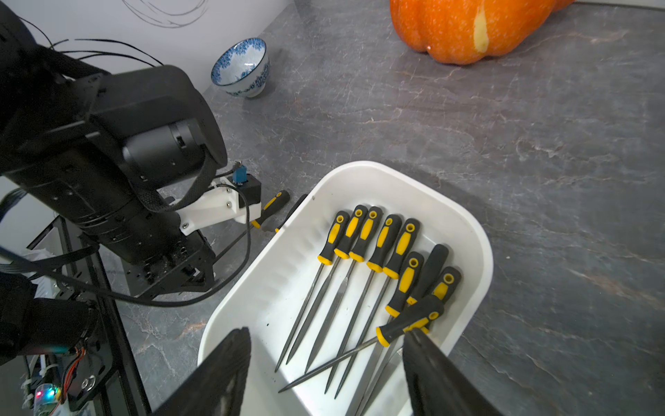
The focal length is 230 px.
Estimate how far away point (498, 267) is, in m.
0.22
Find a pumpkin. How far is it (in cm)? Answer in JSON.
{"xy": [462, 31], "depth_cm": 25.9}
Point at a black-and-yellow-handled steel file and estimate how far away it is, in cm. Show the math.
Location: (409, 230)
Edge pixels: (389, 276), (414, 219)
Apparent size = √((414 − 389)² + (276 − 219)²) = 62 px
Real size ≈ 6.1 cm
Depth = focal length × real size / apparent size = 230 × 6.1 / 62 = 22.6 cm
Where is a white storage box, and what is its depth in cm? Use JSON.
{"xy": [262, 304], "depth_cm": 24.9}
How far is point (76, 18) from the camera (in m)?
0.41
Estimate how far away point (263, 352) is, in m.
0.25
